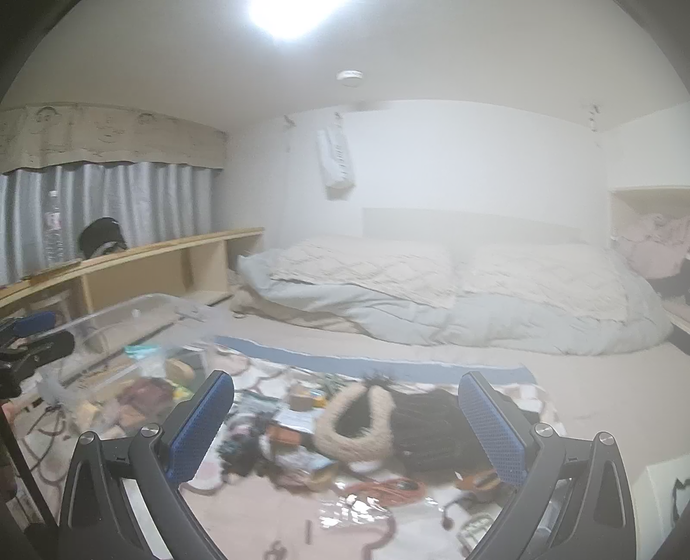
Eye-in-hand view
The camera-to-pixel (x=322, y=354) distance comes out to 73.6 centimetres.
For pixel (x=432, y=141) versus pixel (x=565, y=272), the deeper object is pixel (x=432, y=141).
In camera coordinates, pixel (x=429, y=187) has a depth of 112.8 centimetres.
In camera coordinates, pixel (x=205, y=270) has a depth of 116.9 centimetres.
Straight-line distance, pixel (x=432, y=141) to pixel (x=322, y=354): 106.0 centimetres.
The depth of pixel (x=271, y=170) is 130.0 centimetres.
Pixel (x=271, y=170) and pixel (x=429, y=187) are 83.7 centimetres apart.
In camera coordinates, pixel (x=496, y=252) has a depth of 88.2 centimetres.
